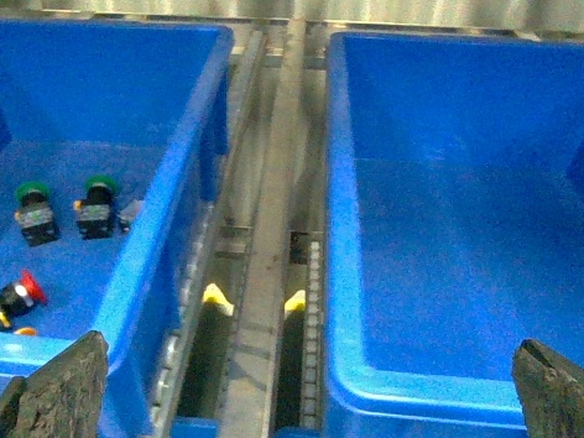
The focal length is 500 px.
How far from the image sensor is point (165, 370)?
1.305ft

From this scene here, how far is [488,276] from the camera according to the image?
21.69 inches

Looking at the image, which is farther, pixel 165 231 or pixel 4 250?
pixel 4 250

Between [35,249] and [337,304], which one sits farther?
[35,249]

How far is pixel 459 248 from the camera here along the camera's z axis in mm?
585

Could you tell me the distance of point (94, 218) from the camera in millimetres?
534

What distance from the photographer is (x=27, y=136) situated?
70.1 cm

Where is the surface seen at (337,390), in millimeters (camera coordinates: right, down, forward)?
(22, 85, 242)

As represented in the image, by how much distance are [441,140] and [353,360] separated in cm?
52.0

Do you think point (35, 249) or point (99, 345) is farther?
point (35, 249)

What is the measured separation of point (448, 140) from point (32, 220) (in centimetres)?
54.4

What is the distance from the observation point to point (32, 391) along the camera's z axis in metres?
0.073

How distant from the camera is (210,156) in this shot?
1.750 feet

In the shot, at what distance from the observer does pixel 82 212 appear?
540 mm

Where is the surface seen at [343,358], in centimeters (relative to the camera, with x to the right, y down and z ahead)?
(2.6, 7.2, 25.4)

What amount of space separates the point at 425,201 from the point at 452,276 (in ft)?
0.443

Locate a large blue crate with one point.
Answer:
[187, 173]

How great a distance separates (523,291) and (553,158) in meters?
0.262
